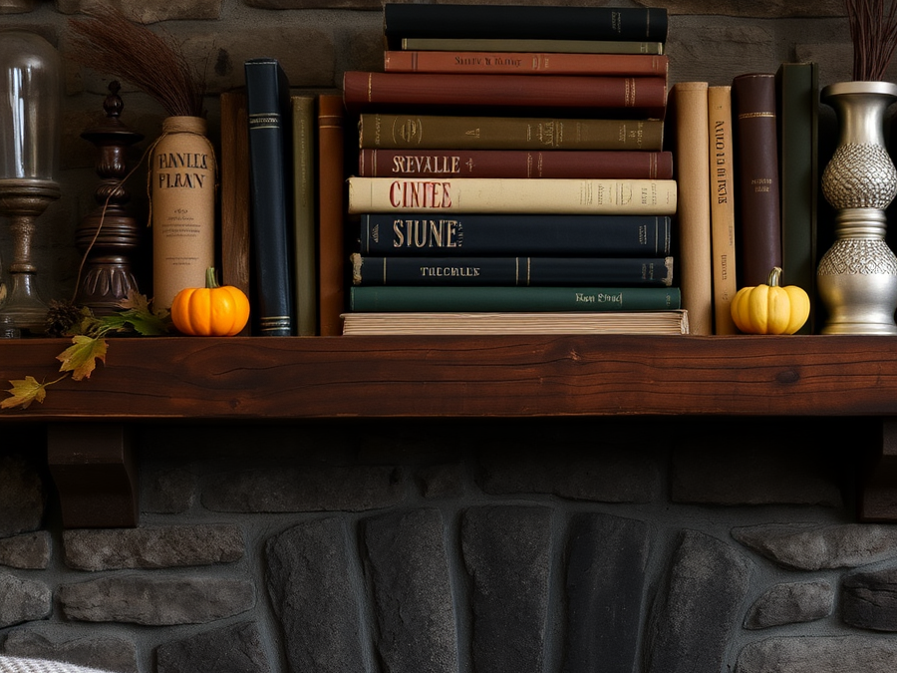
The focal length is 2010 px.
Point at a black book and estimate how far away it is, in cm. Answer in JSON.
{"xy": [514, 235], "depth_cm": 146.7}
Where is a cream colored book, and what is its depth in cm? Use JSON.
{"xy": [510, 324], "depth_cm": 146.0}
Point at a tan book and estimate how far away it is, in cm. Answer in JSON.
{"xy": [513, 195], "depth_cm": 146.9}
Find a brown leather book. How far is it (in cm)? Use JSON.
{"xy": [504, 90], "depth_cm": 146.7}
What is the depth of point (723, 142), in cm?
150.4
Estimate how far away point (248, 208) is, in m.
1.508
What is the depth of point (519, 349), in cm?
143.5
